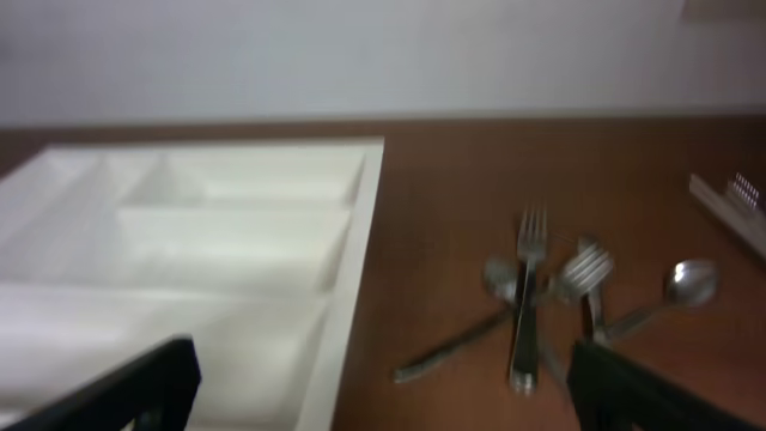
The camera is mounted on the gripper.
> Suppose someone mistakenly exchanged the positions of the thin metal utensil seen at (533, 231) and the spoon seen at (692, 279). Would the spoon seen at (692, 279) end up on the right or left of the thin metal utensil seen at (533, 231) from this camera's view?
left
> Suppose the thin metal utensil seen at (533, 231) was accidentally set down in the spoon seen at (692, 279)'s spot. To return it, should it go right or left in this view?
left
